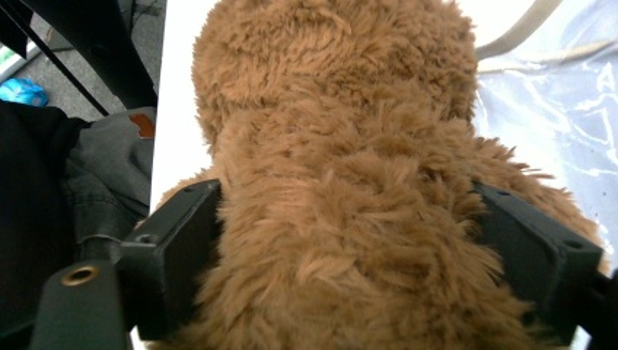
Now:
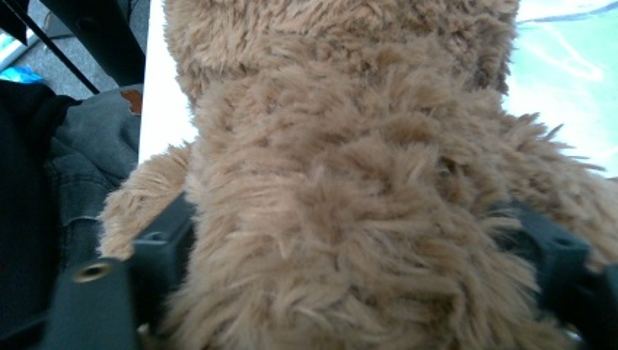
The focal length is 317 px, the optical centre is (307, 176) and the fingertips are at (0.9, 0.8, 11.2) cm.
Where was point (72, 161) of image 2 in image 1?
[85, 182]
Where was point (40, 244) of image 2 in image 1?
[57, 260]
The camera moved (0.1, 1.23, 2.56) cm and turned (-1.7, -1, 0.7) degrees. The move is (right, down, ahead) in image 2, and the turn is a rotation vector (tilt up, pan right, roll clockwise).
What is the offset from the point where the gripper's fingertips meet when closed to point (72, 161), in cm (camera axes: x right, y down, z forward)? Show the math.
Match in image 1: (85, 182)
Lens distortion: small
Without the rotation = (85, 182) rotated by (1.7, 1, -0.7) degrees = (93, 175)
Parallax in x = 93 − 72 = 21 px
Pixels from centre = 93 − 307 = -214 px
Depth = (focal length × move right − pixels from centre × move ahead) ÷ parallax = (317 × 0.1 − (-214) × 2.56) ÷ 21 = (31.7 − (-547.84)) ÷ 21 = 579.54 ÷ 21 = 27.6 cm
Right of the camera ≈ -20.7 cm
Down from the camera ≈ -1.3 cm
Offset = (right, down, depth) − fingertips = (-20.7, -1.3, 27.6) − (0.9, 0.8, 11.2) = (-21.6, -2.1, 16.4) cm
Is that point where the fingertips would close? no
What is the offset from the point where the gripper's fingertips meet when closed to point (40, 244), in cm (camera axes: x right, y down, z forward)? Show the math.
Match in image 1: (57, 260)
Lens distortion: small
Without the rotation = (57, 260) rotated by (1.7, 1, -0.7) degrees = (69, 252)
Parallax in x = 69 − 40 = 29 px
Pixels from centre = 69 − 307 = -238 px
Depth = (focal length × move right − pixels from centre × move ahead) ÷ parallax = (317 × 0.1 − (-238) × 2.56) ÷ 29 = (31.7 − (-609.28)) ÷ 29 = 640.98 ÷ 29 = 22.1 cm
Right of the camera ≈ -18.9 cm
Down from the camera ≈ 4.8 cm
Offset = (right, down, depth) − fingertips = (-18.9, 4.8, 22.1) − (0.9, 0.8, 11.2) = (-19.8, 4.0, 10.9) cm
Is that point where the fingertips would close? no
